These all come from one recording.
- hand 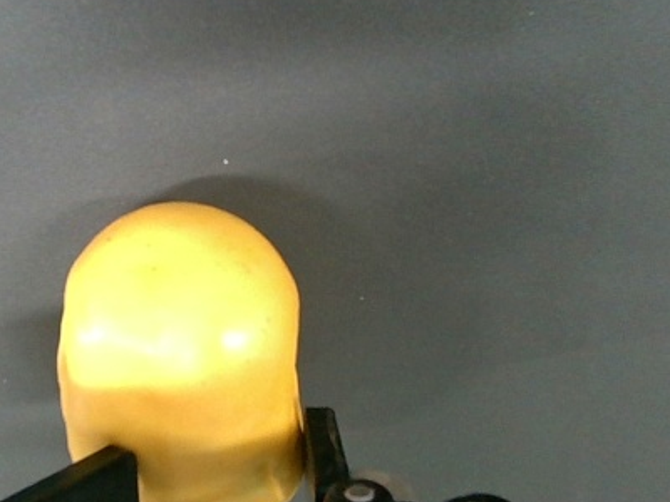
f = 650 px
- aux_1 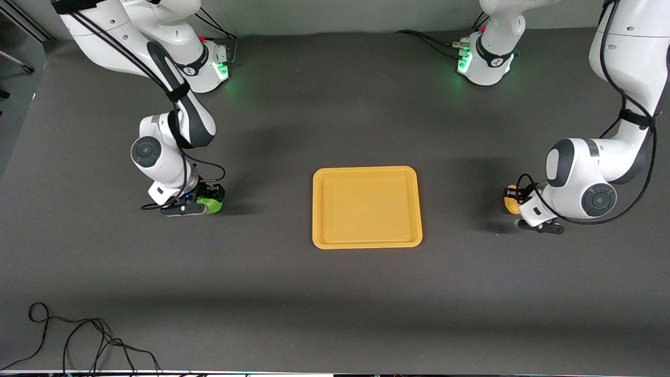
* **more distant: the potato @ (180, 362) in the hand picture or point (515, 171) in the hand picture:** Point (515, 171) in the hand picture.
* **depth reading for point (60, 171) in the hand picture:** 15.1 cm.
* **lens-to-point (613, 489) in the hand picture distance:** 24.4 cm.
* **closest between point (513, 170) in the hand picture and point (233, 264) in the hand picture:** Point (233, 264) in the hand picture.
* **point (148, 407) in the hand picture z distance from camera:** 13.3 cm.
